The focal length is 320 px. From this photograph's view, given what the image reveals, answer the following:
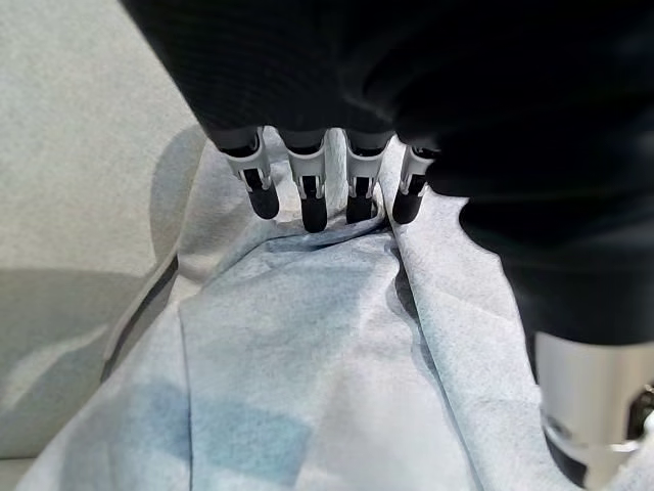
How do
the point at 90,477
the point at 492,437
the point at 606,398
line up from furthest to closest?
1. the point at 492,437
2. the point at 90,477
3. the point at 606,398

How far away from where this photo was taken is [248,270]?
0.517 feet

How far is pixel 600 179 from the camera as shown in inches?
1.74

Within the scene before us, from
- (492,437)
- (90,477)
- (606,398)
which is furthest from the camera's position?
(492,437)

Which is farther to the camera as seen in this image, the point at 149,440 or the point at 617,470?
the point at 149,440

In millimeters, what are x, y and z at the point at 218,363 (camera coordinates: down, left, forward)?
(43, 49, 137)

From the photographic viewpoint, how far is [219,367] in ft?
0.45

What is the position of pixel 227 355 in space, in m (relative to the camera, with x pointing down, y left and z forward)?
(0.040, 0.046, 0.139)

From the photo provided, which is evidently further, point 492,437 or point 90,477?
point 492,437

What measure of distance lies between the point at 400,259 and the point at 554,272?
0.12 meters

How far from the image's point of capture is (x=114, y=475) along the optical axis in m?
0.12

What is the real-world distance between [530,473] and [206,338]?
15.1 centimetres

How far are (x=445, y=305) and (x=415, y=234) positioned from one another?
3.9cm

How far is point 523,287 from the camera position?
0.06m

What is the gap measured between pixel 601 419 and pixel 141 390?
14.6 cm

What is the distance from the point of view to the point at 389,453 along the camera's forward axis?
5.26 inches

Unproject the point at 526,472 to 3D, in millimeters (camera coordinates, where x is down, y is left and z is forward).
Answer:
(89, -82, 136)

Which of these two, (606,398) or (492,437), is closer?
(606,398)

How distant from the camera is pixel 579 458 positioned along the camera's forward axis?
0.232 feet

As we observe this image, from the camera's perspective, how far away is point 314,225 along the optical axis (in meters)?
0.16

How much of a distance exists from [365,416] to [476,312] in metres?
0.07

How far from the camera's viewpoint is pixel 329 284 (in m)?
0.16
